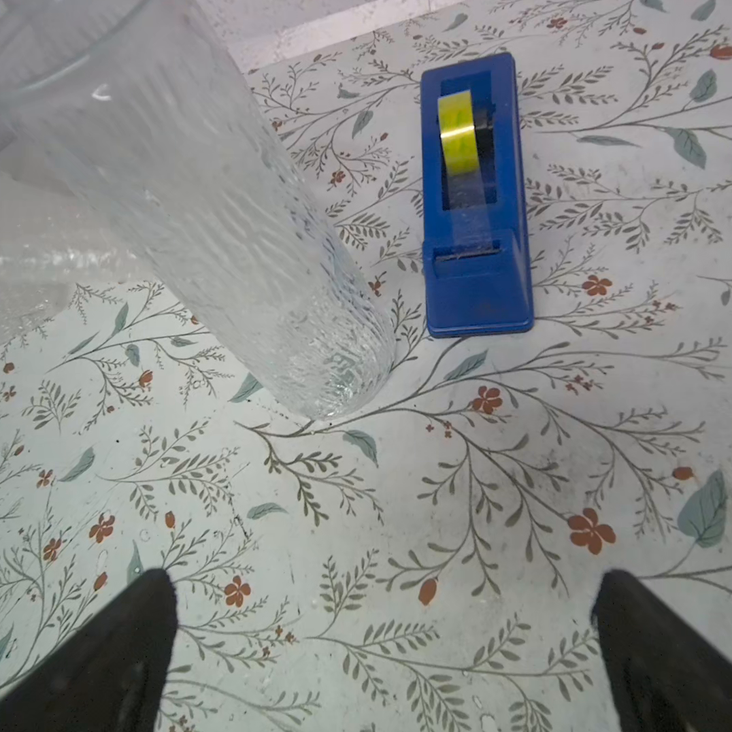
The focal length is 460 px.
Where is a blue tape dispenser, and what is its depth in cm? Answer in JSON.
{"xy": [476, 226], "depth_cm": 22.3}
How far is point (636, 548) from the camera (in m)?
0.203
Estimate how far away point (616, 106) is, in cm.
32.5
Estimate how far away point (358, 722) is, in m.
0.202
